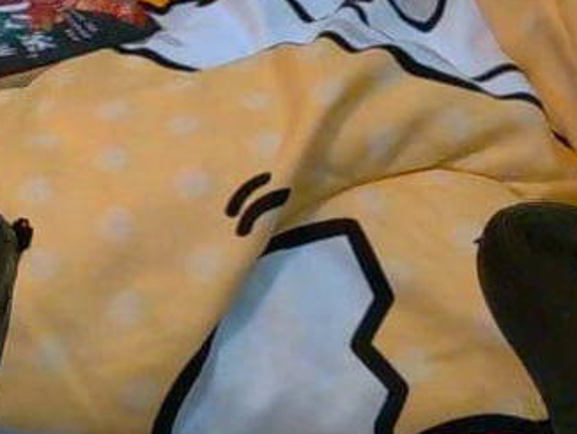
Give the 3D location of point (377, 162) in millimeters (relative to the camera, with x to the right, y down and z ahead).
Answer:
(28, -18, 237)

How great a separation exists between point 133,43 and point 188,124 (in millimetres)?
100

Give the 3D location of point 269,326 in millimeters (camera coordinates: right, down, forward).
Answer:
(-6, 33, 218)

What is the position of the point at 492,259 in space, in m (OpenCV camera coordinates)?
(0.028, 0.006, 0.105)

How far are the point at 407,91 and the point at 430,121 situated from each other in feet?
0.041

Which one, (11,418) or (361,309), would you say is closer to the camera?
(11,418)

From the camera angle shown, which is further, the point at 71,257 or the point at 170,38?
the point at 170,38

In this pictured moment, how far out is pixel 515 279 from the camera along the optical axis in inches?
3.89

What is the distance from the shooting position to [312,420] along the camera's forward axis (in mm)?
217

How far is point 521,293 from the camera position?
9.8 centimetres

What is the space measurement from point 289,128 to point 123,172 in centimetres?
5.5

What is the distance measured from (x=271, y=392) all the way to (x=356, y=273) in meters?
0.044

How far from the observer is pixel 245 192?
0.215 m

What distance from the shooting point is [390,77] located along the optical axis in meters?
0.241

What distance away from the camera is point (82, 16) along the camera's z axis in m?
0.335

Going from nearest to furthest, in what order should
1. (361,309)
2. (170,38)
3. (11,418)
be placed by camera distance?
1. (11,418)
2. (361,309)
3. (170,38)

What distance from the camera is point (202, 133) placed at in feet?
0.776

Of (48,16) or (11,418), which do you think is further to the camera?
(48,16)

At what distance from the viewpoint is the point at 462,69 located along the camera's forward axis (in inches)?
11.15

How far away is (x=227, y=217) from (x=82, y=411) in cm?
6.8

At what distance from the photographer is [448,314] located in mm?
222

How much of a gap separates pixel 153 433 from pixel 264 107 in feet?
0.361

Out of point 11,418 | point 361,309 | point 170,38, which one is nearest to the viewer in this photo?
point 11,418
